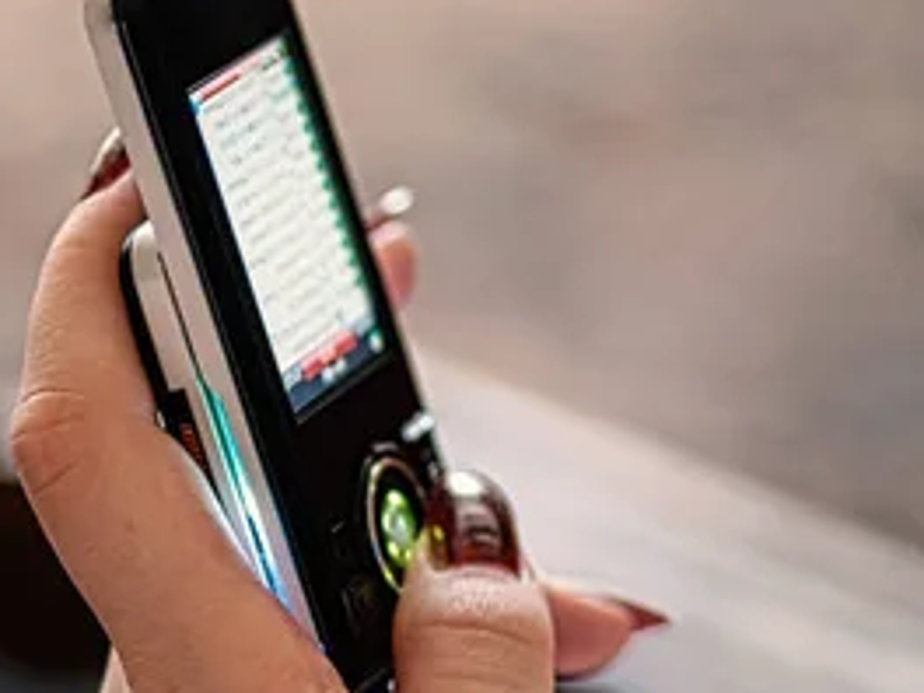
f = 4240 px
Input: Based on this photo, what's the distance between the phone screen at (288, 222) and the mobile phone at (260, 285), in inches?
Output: 0.6 in
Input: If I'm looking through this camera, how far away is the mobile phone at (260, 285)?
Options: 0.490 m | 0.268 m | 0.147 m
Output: 0.490 m
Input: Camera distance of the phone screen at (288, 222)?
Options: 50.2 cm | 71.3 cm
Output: 50.2 cm
